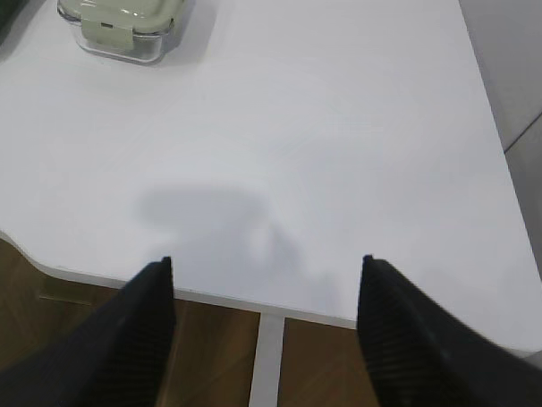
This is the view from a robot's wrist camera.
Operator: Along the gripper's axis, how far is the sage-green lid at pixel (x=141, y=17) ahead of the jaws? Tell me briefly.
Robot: 33 cm from the fingertips.
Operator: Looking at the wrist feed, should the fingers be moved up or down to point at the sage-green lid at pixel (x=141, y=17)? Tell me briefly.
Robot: Should be up.
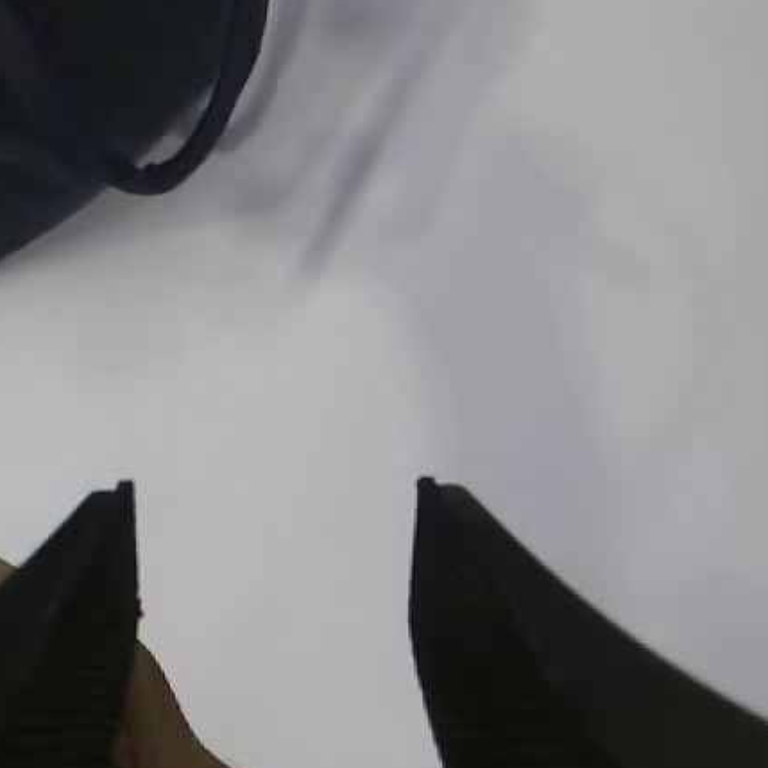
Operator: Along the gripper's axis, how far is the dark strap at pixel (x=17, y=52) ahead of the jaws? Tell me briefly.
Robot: 20 cm from the fingertips.
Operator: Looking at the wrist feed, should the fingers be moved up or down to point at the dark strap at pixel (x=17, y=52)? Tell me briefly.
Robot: Should be up.
